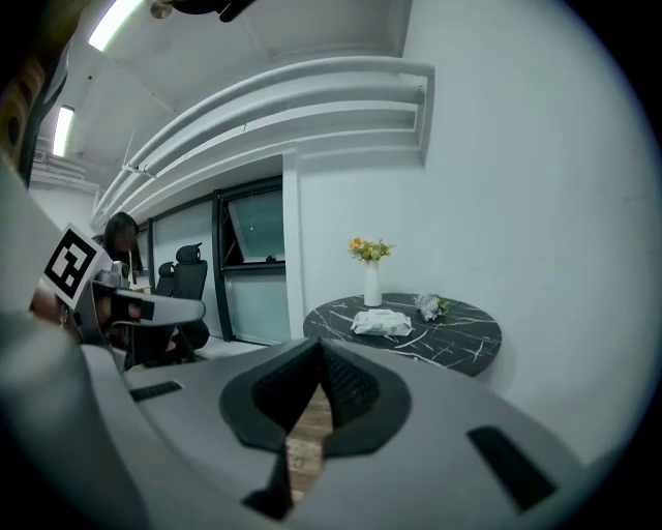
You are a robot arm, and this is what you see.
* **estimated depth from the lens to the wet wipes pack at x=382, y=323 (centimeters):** 47.2
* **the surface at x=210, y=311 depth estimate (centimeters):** 161.8
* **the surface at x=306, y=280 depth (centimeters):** 111.7
